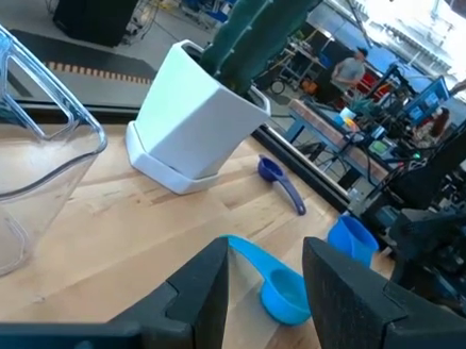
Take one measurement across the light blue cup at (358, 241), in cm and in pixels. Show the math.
Actual size ≈ 7.3 cm
Edge pixels: (333, 226), (375, 251)
Apparent size = √((375 - 333)² + (251 - 226)²) = 49 px
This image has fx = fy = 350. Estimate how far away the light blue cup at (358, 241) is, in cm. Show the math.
Distance from the camera = focal length · actual size / apparent size = 350 · 7.3 / 49 = 52.1 cm
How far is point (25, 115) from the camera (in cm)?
24.3
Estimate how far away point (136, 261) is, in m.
0.297
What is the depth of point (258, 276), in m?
0.381
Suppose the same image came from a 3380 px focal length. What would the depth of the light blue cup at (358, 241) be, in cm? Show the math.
Distance from the camera = focal length · actual size / apparent size = 3380 · 7.3 / 49 = 503.6 cm
